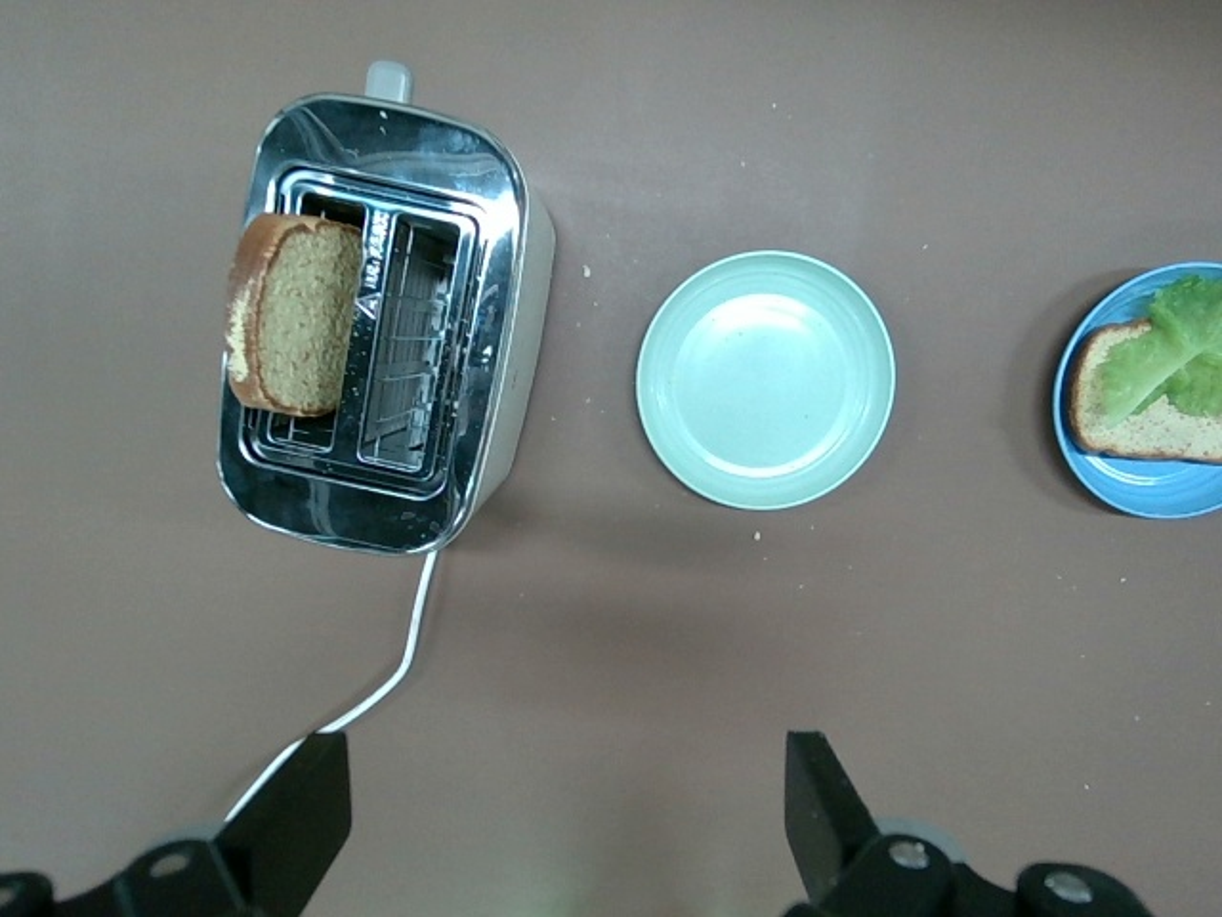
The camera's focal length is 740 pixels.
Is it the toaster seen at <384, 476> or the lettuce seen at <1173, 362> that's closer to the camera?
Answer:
the toaster
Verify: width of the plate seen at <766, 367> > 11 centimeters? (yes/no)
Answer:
yes
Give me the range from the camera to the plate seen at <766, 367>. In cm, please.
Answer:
58.4 centimeters
